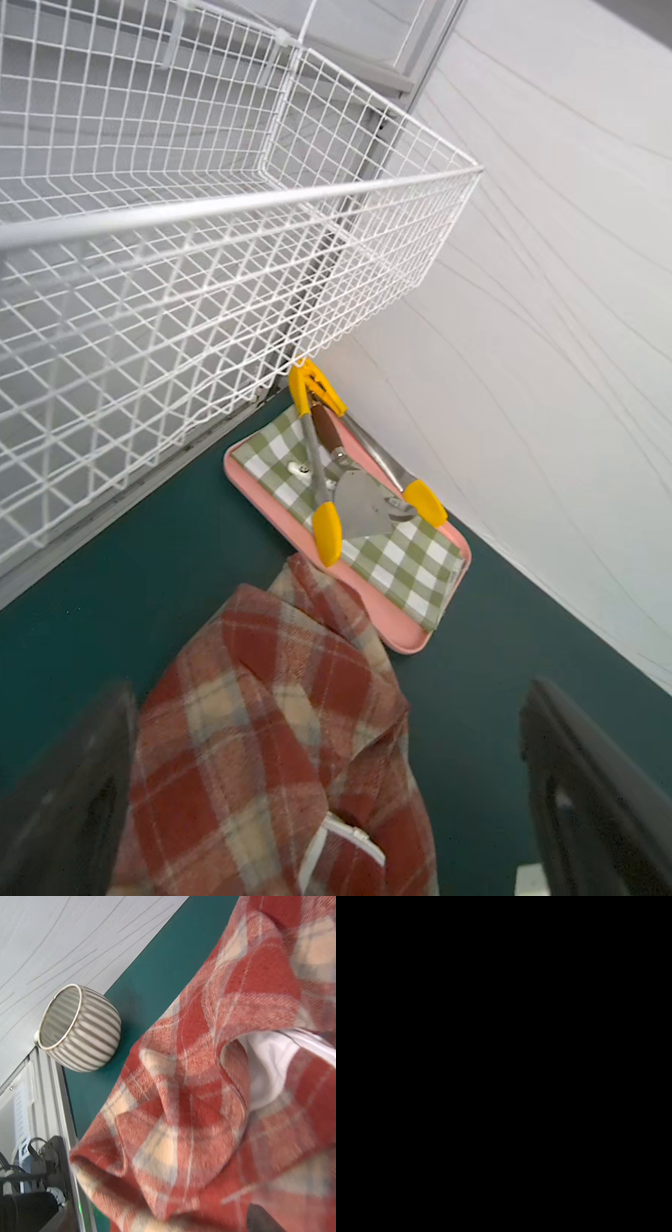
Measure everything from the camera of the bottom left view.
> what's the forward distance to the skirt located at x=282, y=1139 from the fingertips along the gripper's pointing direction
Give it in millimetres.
65
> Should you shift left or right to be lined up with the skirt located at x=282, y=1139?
right
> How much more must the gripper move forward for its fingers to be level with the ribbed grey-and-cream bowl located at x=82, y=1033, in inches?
8.3
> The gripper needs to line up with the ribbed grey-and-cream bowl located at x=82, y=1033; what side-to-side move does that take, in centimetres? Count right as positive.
-8.7
